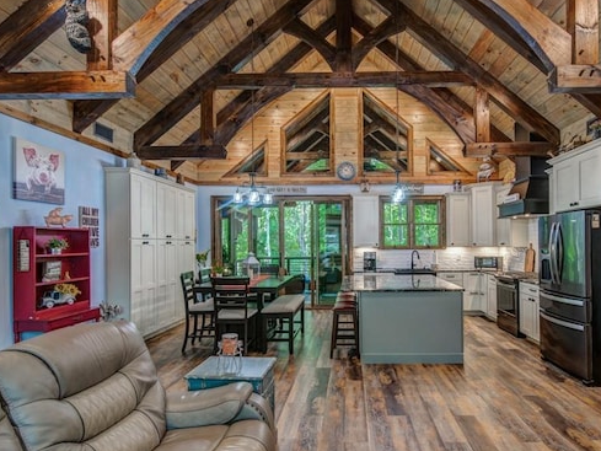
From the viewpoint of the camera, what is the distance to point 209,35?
5.46 m

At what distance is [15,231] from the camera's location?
4021 millimetres

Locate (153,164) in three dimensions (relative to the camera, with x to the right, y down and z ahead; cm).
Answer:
(-240, -101, 706)

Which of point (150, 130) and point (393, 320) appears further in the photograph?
point (150, 130)

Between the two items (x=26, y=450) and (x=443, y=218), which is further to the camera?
(x=443, y=218)

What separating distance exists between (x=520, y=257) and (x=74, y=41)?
6992mm

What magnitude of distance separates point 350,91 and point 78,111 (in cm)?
489

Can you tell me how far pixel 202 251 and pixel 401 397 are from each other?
5744 millimetres

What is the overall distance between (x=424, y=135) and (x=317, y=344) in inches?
187

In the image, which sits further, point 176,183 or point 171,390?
point 176,183

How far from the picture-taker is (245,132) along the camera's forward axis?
8.41 metres

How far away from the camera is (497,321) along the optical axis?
6.59m

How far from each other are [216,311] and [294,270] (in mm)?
3540

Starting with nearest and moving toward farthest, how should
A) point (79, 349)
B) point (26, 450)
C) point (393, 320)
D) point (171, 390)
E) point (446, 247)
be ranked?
point (26, 450) → point (79, 349) → point (171, 390) → point (393, 320) → point (446, 247)

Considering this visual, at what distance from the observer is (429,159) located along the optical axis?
8.12 m

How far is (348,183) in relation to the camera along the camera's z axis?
8.23 m

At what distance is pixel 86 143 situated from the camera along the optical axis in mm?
5274

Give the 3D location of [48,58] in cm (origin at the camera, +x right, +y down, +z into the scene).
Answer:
(-246, -165, 432)

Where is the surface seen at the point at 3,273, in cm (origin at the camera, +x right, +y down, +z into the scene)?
(-265, 43, 396)

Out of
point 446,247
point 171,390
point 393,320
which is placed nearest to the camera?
point 171,390

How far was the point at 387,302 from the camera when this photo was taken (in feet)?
15.8

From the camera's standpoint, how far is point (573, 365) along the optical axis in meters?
3.96

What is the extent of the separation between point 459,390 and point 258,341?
2580 millimetres
